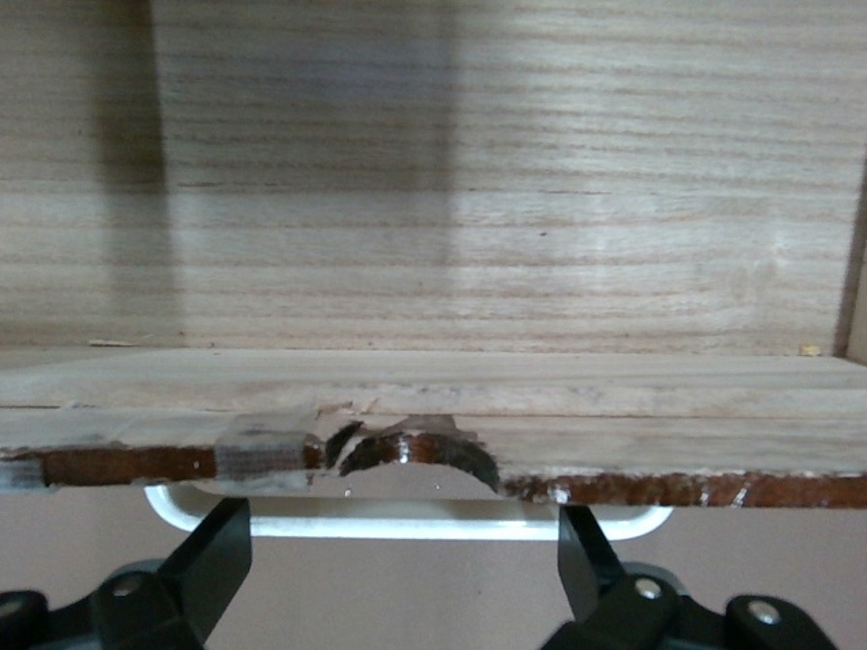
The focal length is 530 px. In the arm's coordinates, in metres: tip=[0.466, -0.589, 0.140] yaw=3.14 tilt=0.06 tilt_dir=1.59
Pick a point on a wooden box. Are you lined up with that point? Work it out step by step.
Wooden box: pixel (564, 226)
Spot straight below the gripper: (404, 528)
Gap right in the picture ≈ 0.055 m
Gap up in the picture ≈ 0.093 m
Picture right, in the arm's axes = (cos(yaw), sin(yaw)) = (cos(3.14), sin(3.14)) = (-1.000, 0.002)
Picture up, in the arm's axes = (-sin(yaw), cos(yaw)) = (-0.002, -1.000)
Move = gap right × picture right + gap up × picture up = 0.055 × (-1.000, 0.002) + 0.093 × (-0.002, -1.000) = (-0.055, -0.093) m
New position = tip + move = (0.466, -0.589) + (-0.055, -0.093) = (0.411, -0.682) m
Length of the move = √((-0.055)² + (-0.093)²) = 0.108 m
Lined up (within 0.02 m)? 0.108 ≥ 0.02, so no
